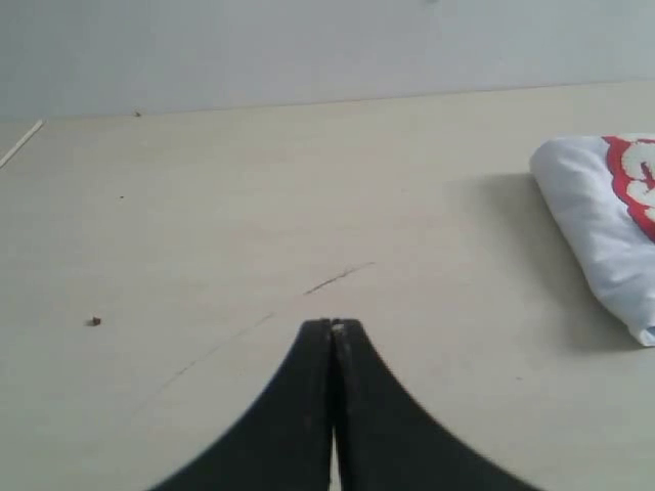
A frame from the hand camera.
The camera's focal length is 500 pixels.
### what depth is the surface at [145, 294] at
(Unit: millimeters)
Looks like 391 mm.

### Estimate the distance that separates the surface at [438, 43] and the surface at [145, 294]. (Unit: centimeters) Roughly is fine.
Around 45 cm.

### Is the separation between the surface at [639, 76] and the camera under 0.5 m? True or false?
False

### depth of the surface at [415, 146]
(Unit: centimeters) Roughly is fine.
It's roughly 56 cm from the lens.

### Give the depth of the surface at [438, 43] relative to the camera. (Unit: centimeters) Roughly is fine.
The depth is 62 cm.

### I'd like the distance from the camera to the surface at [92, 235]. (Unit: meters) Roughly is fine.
I'd say 0.46 m.

